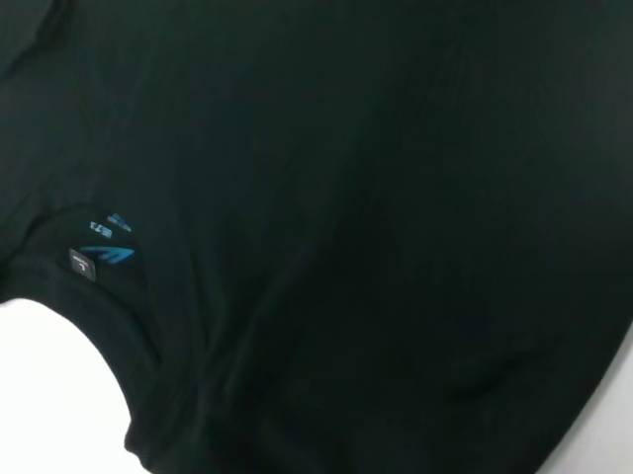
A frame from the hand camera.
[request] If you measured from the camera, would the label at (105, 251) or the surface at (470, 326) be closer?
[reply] the surface at (470, 326)
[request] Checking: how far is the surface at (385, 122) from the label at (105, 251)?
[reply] 6.5 inches
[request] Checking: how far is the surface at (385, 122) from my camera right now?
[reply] 9.0 inches
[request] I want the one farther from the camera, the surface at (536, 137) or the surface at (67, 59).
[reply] the surface at (67, 59)
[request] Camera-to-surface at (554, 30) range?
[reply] 7.9 inches
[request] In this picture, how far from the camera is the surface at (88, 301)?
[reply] 12.1 inches
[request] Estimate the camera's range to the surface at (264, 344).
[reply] 9.7 inches
